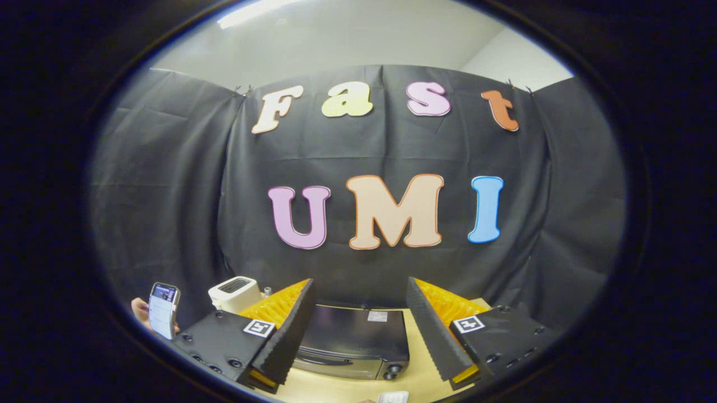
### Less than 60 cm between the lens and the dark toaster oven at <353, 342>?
yes

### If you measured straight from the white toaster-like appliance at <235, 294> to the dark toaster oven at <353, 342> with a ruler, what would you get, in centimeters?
48.9 cm

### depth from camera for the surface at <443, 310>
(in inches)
3.3 in

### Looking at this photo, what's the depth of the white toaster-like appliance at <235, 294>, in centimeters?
48.5 cm

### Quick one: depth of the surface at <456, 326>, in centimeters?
5.9 cm

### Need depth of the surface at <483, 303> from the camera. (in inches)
24.6 in

